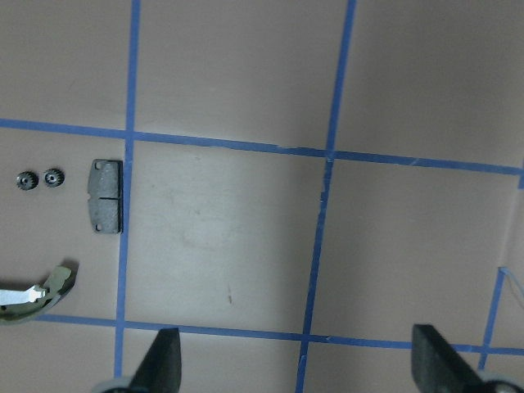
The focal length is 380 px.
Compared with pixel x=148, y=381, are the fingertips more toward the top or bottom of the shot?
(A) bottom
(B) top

B

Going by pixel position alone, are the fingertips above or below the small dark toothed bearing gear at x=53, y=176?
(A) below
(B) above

A

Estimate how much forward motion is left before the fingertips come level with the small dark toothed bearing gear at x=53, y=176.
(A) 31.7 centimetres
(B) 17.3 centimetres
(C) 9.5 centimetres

A

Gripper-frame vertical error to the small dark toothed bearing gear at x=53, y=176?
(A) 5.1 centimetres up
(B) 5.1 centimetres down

A

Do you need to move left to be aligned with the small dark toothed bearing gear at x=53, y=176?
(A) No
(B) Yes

B

